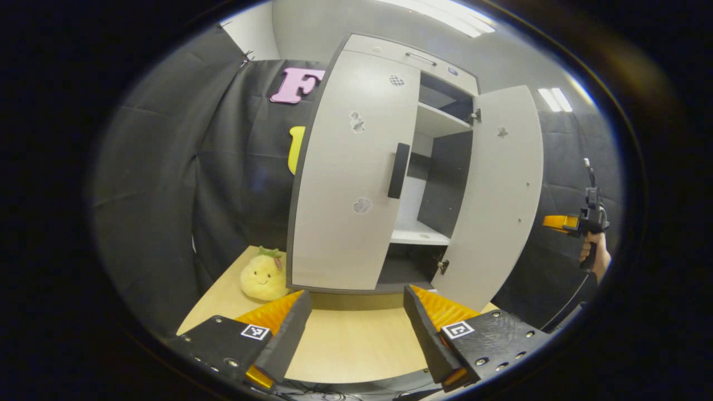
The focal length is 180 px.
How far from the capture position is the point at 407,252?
2.798 ft

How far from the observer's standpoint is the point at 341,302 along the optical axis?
613 millimetres

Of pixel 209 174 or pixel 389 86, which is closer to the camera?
pixel 389 86

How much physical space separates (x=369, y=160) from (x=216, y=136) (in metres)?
0.881

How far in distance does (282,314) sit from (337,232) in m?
0.371

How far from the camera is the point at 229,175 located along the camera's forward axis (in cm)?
77.3

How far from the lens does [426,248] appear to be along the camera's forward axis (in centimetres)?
71.1

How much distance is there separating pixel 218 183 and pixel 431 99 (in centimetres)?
115.4

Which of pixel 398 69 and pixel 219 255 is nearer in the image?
pixel 398 69

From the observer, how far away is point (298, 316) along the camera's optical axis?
0.348 feet

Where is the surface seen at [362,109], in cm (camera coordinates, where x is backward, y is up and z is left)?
(-39.7, 26.7, -1.9)

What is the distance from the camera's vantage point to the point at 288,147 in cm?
83.9

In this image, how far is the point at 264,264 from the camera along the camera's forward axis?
1.814ft

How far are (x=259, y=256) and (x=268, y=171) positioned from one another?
494mm

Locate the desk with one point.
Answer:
(345, 345)

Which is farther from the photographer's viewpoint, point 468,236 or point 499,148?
point 468,236

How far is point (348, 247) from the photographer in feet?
1.597

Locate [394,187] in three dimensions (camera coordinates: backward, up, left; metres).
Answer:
(-0.427, 0.039, -0.096)
